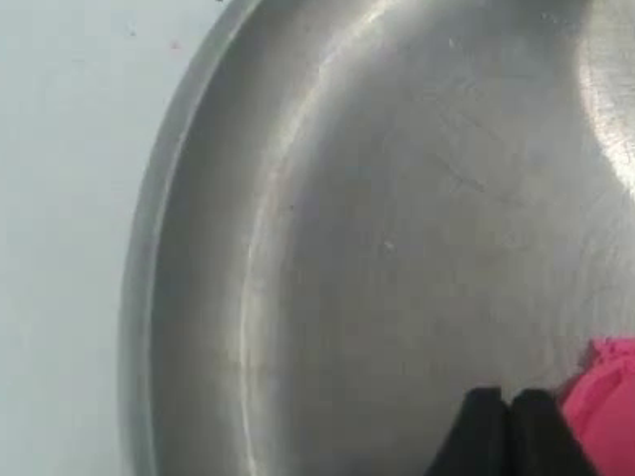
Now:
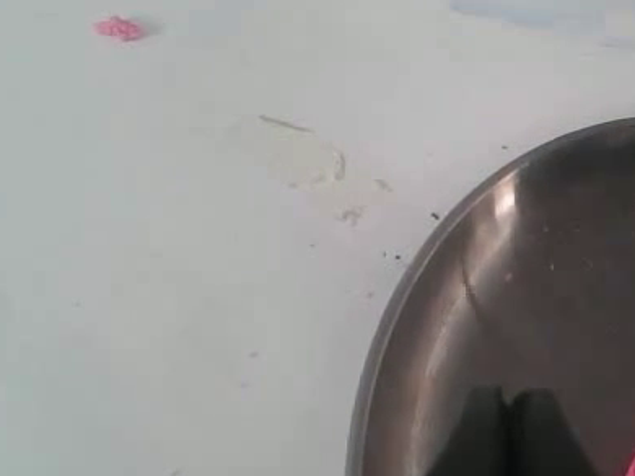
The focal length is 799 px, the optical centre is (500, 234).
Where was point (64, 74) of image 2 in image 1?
out of view
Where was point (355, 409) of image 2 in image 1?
[144, 203]
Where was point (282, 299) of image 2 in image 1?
[17, 32]
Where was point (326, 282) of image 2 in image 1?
[97, 18]
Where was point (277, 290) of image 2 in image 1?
[8, 18]
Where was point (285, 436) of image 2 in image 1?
[17, 242]
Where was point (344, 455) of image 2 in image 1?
[123, 277]
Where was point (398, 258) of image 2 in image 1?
out of view
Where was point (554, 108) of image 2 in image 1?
out of view
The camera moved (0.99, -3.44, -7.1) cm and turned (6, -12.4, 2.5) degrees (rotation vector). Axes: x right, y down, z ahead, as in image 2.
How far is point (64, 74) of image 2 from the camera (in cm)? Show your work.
In image 1: out of view, so can't triangulate
Estimated depth ≈ 24.6 cm
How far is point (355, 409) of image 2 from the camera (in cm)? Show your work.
In image 1: (144, 203)
Lens distortion: small
Without the rotation = (144, 203) rotated by (-6, 12.4, -2.5) degrees = (336, 297)
Parallax in y = 297 - 409 = -112 px
Pixels from centre = 297 - 234 = 63 px
Depth = (focal length * move down - pixels from centre * move ahead) / parallax = (799 * (-3.44) - 63 * (-7.1)) / (-112) = (-2748.56 - (-447.3)) / (-112) = -2301.26 / (-112) = 20.5 cm
